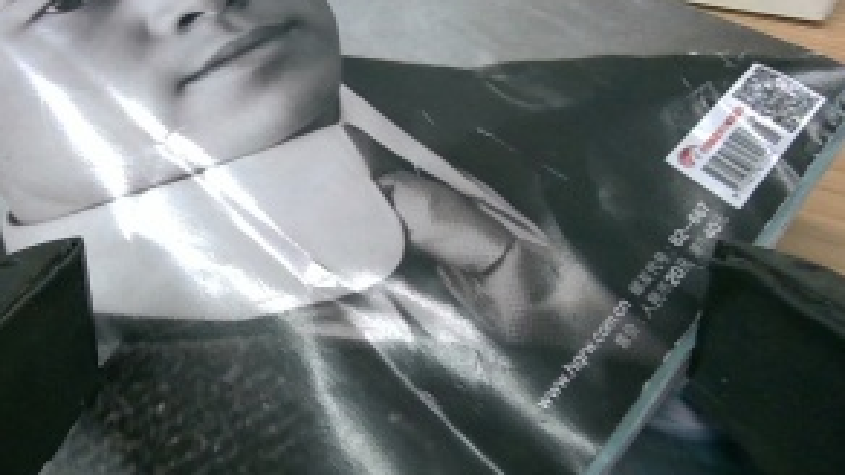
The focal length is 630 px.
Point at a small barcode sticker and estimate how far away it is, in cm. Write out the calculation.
Pixel: (748, 134)
Edges: (711, 104), (779, 158)
Size in pixels = sqrt((779 - 711)^2 + (158 - 104)^2) = 87 px
Physical size: about 1.5 cm
Depth = focal length * physical size / size in pixels = 630 * 1.5 / 87 = 10.9 cm
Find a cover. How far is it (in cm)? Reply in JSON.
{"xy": [302, 233], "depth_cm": 10.6}
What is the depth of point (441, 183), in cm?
11.2
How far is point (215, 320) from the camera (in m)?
0.099
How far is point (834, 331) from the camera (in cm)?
6.5
